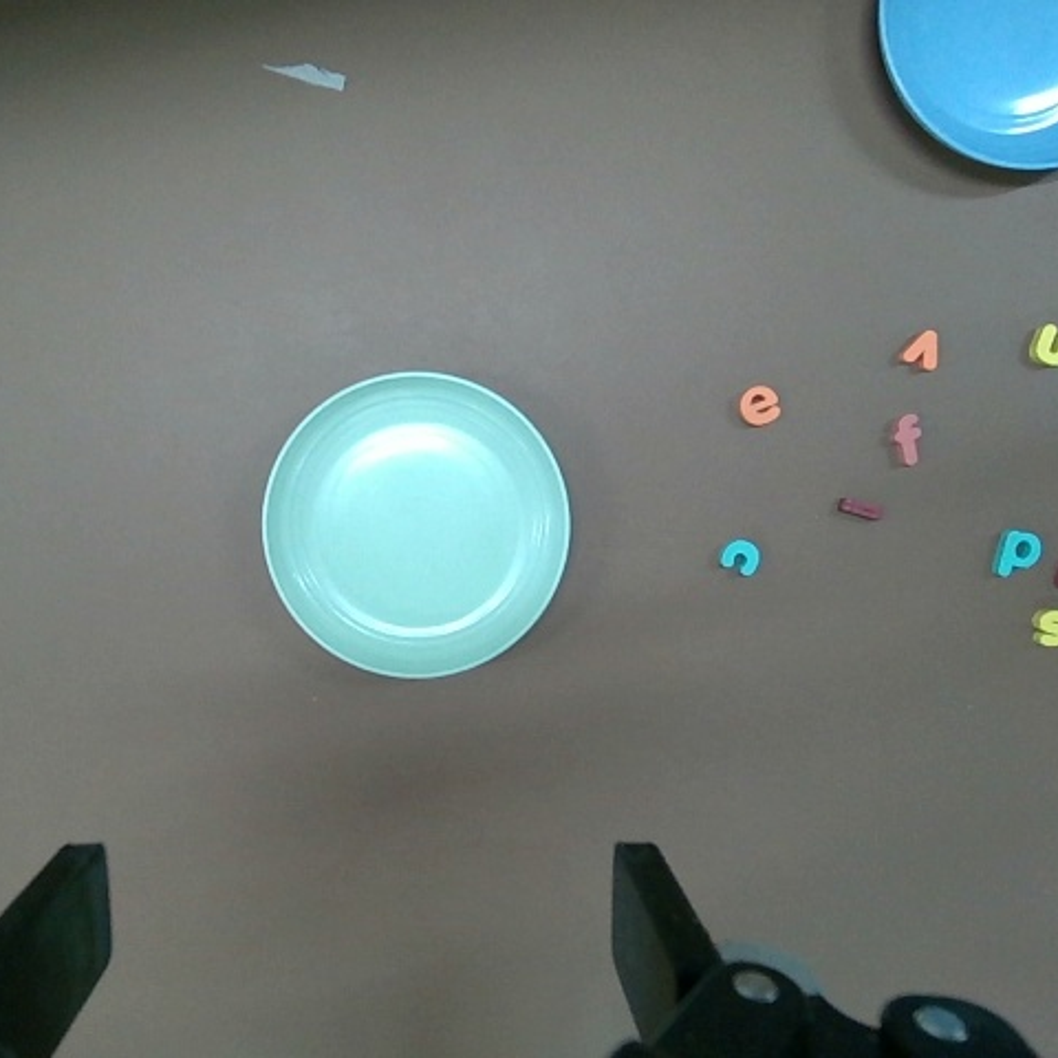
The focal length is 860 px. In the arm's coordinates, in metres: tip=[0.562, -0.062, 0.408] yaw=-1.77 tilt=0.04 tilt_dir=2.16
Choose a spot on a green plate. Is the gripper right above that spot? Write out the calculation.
Green plate: at (417, 519)
Spot straight below the gripper: (419, 560)
Offset right in the image ≈ -0.001 m
Offset up in the image ≈ 0.028 m
Image right, in the arm's axes = (cos(yaw), sin(yaw)) = (cos(-1.77), sin(-1.77)) = (-0.198, -0.980)
Image up, in the arm's axes = (-sin(yaw), cos(yaw)) = (0.980, -0.198)
Move = offset right × image right + offset up × image up = -0.001 × (-0.198, -0.980) + 0.028 × (0.980, -0.198) = (0.028, -0.005) m
New position = tip + move = (0.562, -0.062) + (0.028, -0.005) = (0.590, -0.067) m
Distance to move = √(0.028² + (-0.005)²) = 0.028 m
Lined up (within 0.02 m)? 0.028 ≥ 0.02, so no
